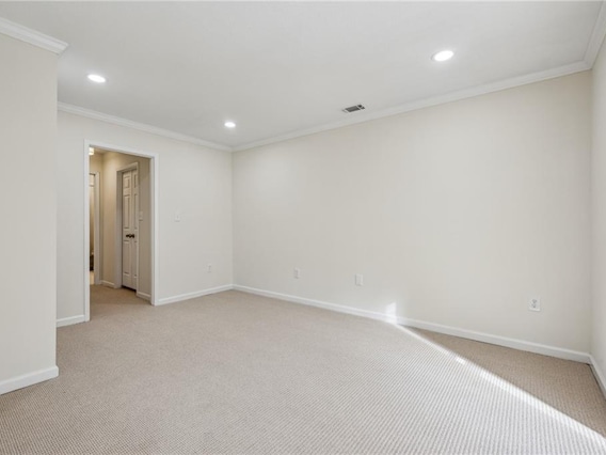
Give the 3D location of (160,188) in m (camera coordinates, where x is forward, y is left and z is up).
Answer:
(4.45, 2.00, 0.55)

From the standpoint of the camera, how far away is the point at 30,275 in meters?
2.18

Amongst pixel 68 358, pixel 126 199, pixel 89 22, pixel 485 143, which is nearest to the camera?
pixel 89 22

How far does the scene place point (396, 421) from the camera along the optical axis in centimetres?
189

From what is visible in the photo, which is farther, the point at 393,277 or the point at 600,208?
the point at 393,277

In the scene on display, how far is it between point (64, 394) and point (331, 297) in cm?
299

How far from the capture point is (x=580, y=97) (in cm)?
277

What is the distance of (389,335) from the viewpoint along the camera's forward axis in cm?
334

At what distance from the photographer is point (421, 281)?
3.56 m

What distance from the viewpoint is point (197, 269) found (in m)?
4.96

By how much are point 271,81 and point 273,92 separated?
0.80ft

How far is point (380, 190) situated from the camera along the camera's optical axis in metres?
3.87

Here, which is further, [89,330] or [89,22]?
[89,330]

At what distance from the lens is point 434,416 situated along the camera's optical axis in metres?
1.95

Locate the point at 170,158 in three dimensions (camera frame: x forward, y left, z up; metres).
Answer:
(4.57, 1.92, 0.99)

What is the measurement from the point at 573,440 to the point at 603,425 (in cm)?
30

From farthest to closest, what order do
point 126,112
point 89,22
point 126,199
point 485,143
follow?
point 126,199, point 126,112, point 485,143, point 89,22

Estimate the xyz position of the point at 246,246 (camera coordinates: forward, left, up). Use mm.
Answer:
(5305, 933, -308)

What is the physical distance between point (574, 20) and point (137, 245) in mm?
5539

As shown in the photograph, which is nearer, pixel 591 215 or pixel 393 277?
pixel 591 215

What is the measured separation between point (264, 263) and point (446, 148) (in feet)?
9.86

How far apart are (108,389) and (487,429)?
238 centimetres

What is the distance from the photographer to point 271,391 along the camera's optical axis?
2.19 meters
